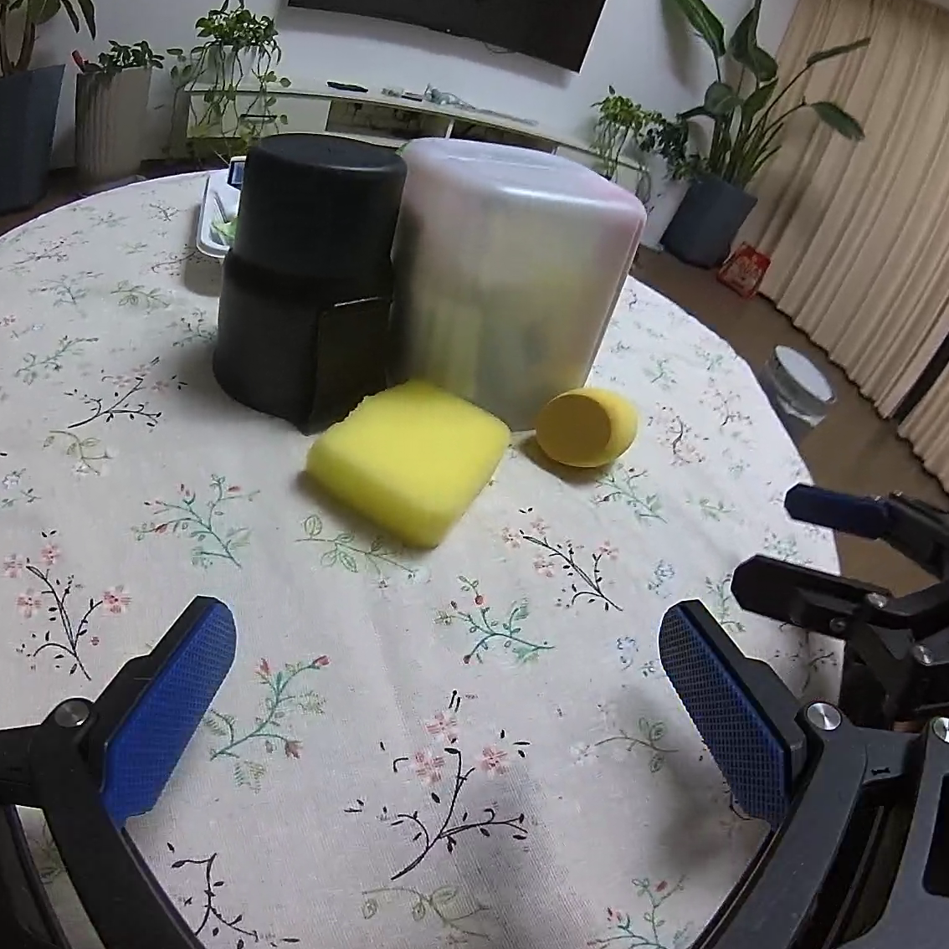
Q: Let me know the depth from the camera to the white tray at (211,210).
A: 30.3 cm
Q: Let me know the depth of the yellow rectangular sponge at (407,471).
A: 18.4 cm
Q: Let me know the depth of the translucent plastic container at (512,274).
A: 19.9 cm
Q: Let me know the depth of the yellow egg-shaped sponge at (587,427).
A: 23.3 cm
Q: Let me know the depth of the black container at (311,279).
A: 18.8 cm
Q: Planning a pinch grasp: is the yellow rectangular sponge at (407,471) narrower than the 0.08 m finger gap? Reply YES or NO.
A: YES
